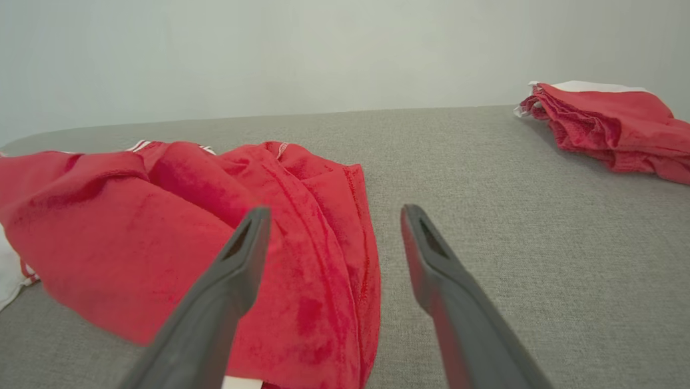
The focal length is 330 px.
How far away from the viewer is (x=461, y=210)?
0.841ft

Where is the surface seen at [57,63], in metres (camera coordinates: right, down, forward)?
(-0.621, -0.284, 0.695)

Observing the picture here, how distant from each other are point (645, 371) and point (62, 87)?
1.025m

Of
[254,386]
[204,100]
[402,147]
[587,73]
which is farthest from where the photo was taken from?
[204,100]

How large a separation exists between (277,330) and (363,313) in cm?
4.9

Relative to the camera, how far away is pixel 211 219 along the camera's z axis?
0.673 ft

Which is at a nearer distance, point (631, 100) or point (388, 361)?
point (388, 361)

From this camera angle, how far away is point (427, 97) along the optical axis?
645mm

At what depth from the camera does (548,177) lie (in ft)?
0.931

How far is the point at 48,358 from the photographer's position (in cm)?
19.3

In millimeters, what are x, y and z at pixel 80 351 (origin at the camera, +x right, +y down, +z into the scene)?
(-165, 98, 195)

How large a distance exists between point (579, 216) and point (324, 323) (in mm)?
206

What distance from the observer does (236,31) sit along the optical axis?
0.624m

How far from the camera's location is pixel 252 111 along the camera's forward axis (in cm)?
70.3

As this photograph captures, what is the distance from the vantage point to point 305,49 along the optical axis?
0.626 metres

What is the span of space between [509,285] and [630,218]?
4.90 inches

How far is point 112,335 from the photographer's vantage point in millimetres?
201

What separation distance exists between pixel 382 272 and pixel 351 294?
38mm

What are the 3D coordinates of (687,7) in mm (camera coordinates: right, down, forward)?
(565, -309, 512)

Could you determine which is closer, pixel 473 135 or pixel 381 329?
pixel 381 329

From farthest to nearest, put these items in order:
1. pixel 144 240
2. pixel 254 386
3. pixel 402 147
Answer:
pixel 402 147, pixel 144 240, pixel 254 386

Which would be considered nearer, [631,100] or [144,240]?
[144,240]

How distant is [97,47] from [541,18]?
2.787 ft
